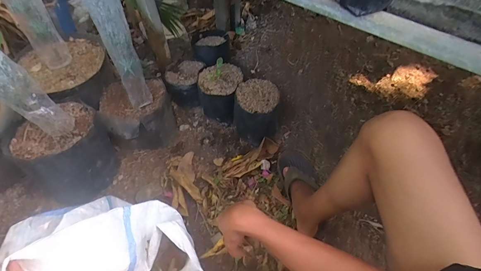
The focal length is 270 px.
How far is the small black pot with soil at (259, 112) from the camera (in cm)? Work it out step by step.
Edge pixels: (256, 78), (256, 146)
Actual size ≈ 22.9 cm
Apparent size = 146 − 78 = 68 px
Distance = focal length × actual size ÷ apparent size = 270 × 22.9 ÷ 68 = 90.9 cm
